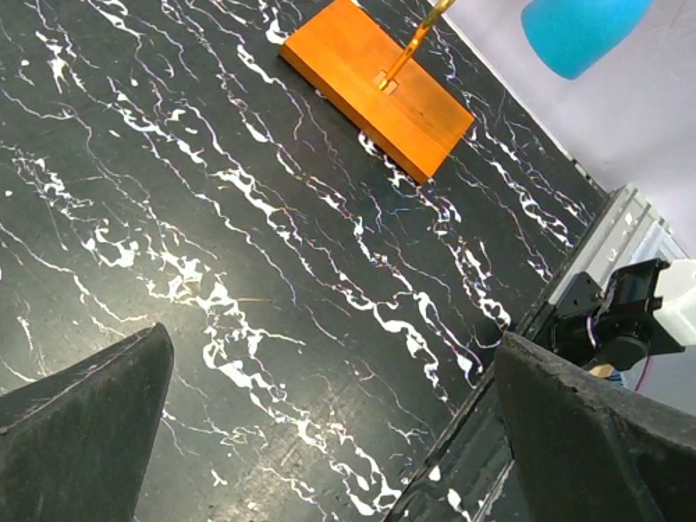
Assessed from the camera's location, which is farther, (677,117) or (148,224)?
(677,117)

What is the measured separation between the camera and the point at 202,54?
0.548m

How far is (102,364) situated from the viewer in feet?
0.372

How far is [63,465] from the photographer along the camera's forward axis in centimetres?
9.1

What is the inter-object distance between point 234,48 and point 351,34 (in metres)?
0.135

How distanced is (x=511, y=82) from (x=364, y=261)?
14.61 inches

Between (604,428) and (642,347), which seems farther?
(642,347)

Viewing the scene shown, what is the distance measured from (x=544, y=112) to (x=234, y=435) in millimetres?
585

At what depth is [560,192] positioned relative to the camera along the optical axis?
0.710m

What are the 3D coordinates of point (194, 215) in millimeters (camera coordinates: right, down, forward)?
(-138, -41, 487)

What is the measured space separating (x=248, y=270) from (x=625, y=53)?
0.522m

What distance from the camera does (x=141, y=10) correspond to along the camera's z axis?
535 millimetres

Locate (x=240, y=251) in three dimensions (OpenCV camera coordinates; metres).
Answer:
(-0.098, -0.009, 0.494)

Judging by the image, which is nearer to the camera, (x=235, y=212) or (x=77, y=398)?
(x=77, y=398)

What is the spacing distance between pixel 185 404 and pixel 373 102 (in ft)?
1.201

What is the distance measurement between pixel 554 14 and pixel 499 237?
24.6 centimetres

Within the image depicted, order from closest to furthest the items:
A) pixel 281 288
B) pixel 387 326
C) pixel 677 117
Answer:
pixel 281 288
pixel 387 326
pixel 677 117

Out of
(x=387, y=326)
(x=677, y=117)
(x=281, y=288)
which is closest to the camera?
(x=281, y=288)

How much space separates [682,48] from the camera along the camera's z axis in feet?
2.039

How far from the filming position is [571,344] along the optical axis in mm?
579

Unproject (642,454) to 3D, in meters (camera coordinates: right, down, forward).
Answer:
(0.042, 0.028, 0.077)

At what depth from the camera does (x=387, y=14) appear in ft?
2.243

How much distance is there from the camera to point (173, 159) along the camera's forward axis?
49.6 centimetres
